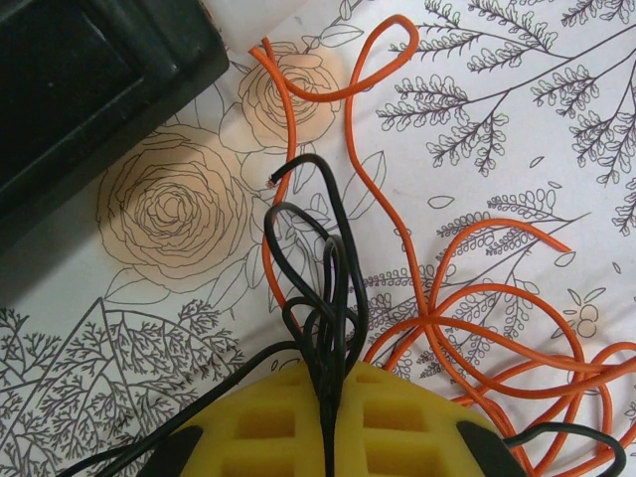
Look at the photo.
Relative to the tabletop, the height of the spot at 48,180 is 3.1 cm.
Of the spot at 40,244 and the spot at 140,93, the spot at 40,244 is lower.
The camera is 9.9 cm above the tabletop.
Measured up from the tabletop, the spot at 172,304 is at 0.0 cm.
